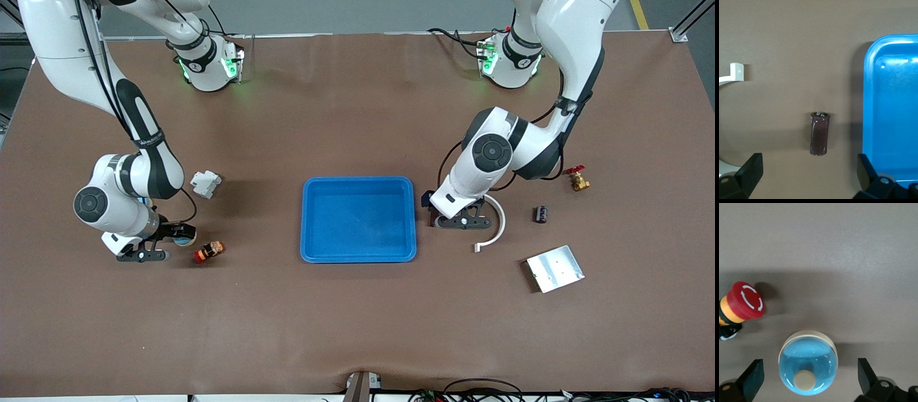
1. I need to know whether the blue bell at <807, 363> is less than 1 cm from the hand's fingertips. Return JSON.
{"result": false}
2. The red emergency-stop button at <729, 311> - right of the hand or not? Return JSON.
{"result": false}
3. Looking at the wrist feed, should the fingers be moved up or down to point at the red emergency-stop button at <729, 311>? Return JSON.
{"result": "up"}
